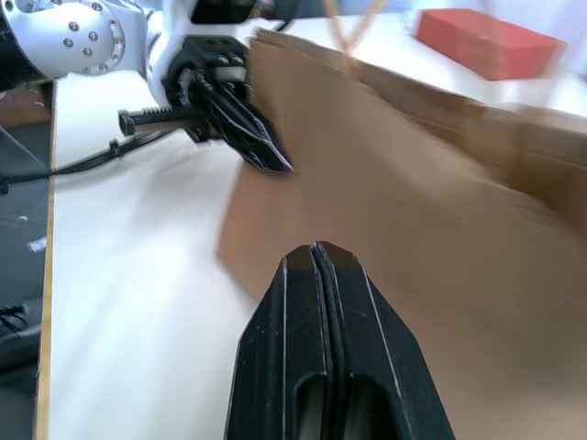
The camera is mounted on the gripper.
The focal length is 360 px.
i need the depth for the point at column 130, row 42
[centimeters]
Looks like 26.5 cm.
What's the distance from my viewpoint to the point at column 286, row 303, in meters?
Approximately 0.066 m.
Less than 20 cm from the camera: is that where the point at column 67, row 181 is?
no
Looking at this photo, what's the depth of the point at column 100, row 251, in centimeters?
I'd estimate 24.8 cm.
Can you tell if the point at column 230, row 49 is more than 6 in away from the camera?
yes
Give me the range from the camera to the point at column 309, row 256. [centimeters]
Close to 8.0 cm.
